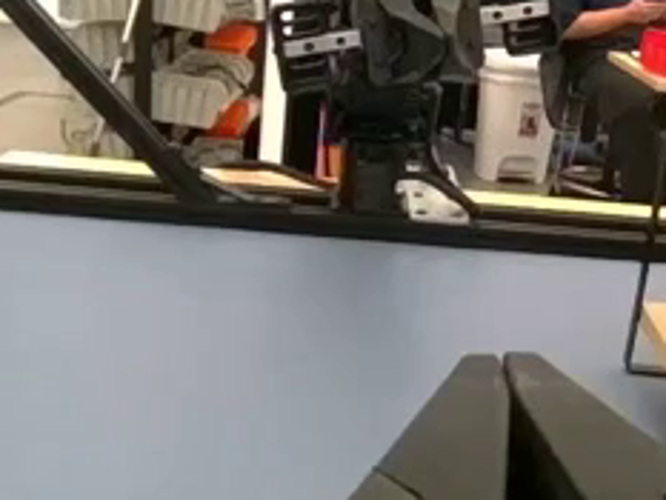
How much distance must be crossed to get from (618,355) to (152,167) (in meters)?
0.387

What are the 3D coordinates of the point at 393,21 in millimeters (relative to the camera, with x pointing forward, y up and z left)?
(541, 135, -36)

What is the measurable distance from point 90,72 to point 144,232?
0.130 metres

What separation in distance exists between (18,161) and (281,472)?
0.510 meters

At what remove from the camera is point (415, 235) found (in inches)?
28.79

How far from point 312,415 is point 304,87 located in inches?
8.68

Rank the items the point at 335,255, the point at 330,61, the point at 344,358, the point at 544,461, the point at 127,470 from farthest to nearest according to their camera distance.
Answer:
the point at 335,255 > the point at 330,61 > the point at 344,358 > the point at 127,470 > the point at 544,461

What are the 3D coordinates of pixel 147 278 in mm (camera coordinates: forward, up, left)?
(623, -19, 121)

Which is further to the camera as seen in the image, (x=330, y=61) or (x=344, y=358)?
(x=330, y=61)

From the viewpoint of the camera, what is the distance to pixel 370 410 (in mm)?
480

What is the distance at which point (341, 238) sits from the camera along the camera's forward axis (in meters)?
0.726

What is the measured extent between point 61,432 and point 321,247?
0.304 metres

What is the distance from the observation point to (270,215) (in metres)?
0.730

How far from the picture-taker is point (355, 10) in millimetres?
560

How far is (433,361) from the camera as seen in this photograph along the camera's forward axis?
1.764ft

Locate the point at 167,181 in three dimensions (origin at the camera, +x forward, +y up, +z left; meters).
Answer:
(0.742, 0.054, 0.129)

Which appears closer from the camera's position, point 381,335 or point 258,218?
point 381,335

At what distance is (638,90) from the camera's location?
2.635m

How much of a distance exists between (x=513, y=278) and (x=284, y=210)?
187mm

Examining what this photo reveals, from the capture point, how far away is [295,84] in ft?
1.934

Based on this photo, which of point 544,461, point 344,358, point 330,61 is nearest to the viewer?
point 544,461

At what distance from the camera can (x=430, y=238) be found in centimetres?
73.1

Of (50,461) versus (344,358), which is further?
(344,358)
